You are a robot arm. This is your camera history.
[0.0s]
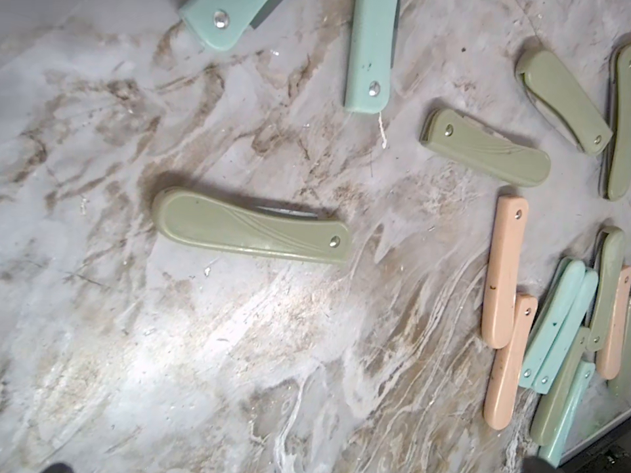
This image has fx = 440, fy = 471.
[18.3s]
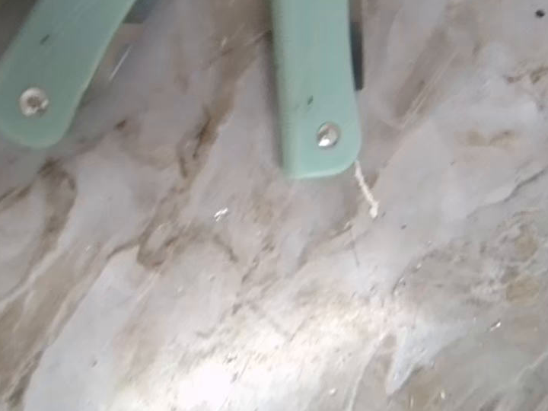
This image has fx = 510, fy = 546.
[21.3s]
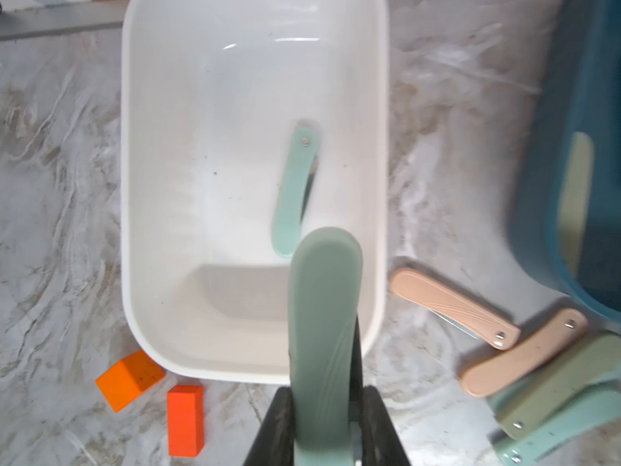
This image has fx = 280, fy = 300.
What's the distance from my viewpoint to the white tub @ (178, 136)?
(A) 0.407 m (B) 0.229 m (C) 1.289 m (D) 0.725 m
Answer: (B)
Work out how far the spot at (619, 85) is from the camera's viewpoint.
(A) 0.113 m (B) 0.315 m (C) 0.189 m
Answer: (C)
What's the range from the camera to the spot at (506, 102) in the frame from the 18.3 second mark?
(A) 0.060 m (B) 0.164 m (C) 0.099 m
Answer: (B)
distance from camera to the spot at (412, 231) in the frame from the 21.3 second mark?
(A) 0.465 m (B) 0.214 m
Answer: (B)
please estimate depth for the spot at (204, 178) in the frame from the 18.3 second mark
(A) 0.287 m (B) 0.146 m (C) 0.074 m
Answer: (B)
